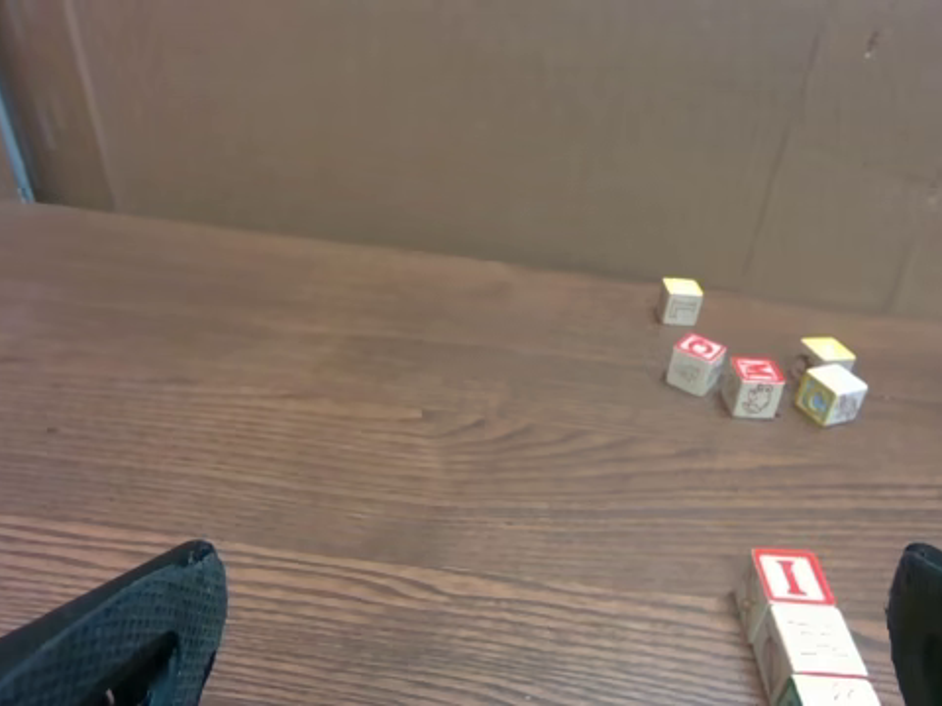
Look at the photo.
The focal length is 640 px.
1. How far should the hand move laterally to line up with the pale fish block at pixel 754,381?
right 135 mm
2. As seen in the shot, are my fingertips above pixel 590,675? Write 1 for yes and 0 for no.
1
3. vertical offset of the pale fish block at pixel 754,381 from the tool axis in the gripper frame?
down 130 mm
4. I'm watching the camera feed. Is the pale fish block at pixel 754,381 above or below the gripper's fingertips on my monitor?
above
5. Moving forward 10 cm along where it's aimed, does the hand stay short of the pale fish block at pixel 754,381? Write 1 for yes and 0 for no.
1
